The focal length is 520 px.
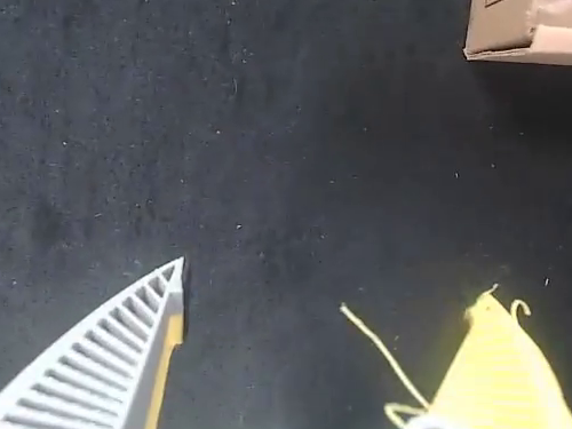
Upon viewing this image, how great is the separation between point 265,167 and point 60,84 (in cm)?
8.8

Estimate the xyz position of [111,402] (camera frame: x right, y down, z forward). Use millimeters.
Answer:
(-29, 31, 85)

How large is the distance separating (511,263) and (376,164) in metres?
0.068

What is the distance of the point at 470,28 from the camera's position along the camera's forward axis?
0.646 feet

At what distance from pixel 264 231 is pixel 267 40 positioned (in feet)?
0.247

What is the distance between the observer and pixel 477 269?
21.9cm

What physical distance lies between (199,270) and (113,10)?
0.108 metres

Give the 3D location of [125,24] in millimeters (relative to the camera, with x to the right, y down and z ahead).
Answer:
(-62, -73, 194)

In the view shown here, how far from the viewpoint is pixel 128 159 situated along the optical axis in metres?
0.205

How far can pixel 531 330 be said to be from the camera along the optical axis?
0.737 feet

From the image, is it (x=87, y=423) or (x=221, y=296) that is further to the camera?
(x=221, y=296)

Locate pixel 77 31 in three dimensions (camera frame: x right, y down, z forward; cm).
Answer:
(-8.1, -7.1, 19.4)

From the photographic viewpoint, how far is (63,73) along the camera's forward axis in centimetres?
19.7

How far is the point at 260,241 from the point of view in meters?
0.213

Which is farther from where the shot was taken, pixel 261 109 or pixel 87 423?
pixel 261 109

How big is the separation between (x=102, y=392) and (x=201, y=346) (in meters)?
0.138

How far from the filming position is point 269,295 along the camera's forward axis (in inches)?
8.59

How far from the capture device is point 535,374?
99 mm

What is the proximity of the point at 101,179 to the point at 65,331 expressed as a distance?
0.068 meters

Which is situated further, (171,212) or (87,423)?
(171,212)

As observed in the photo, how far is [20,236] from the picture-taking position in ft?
0.687
